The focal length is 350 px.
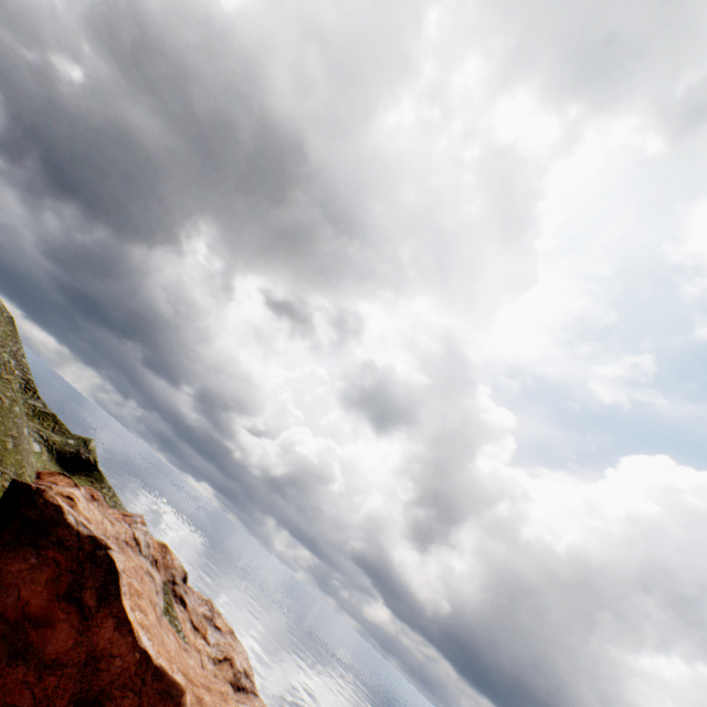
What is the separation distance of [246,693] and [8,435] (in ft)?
127

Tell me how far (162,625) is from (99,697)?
36.8ft

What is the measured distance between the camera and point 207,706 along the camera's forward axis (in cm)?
3000

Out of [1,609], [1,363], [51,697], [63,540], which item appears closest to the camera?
[51,697]

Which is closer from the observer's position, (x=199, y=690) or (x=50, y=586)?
(x=50, y=586)

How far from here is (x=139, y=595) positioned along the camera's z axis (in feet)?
99.8

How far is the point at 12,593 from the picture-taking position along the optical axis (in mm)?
23984

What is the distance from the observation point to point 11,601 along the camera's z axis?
23828mm

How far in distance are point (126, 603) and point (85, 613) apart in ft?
8.16

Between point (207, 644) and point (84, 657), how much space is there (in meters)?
22.1

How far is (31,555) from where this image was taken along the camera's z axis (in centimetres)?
2562

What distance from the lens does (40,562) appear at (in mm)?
25562

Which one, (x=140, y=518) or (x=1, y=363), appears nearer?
(x=140, y=518)

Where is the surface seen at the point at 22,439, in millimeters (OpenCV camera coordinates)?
(-28692, 7425, 30656)

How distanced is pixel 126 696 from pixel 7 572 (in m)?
12.0

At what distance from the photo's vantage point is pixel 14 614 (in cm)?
2364

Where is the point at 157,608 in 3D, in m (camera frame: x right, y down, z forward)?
(-19.57, 25.41, 35.28)

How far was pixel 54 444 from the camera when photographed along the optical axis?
1706 inches

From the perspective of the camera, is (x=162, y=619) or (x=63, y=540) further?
(x=162, y=619)

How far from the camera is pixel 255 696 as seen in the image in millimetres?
42719

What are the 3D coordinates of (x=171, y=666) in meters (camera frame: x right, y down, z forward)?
(-14.12, 24.34, 27.47)

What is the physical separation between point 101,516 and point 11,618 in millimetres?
11227

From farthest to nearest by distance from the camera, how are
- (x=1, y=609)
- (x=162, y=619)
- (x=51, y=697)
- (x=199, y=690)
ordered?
(x=162, y=619), (x=199, y=690), (x=1, y=609), (x=51, y=697)
